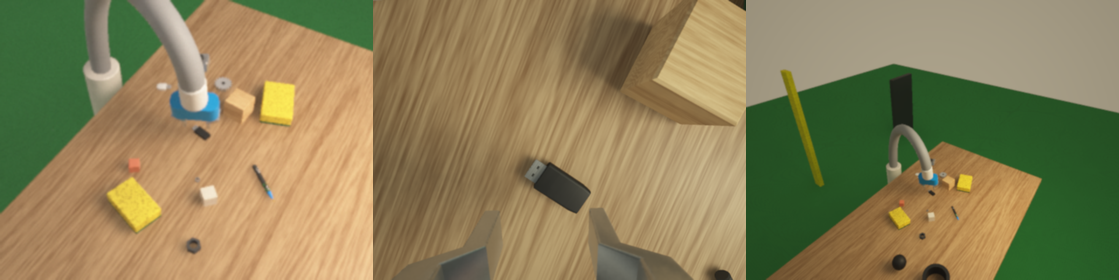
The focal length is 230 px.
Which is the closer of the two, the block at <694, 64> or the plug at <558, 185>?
the block
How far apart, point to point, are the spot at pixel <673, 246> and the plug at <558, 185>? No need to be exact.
approximately 10 cm
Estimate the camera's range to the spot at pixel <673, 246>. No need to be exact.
approximately 18 cm
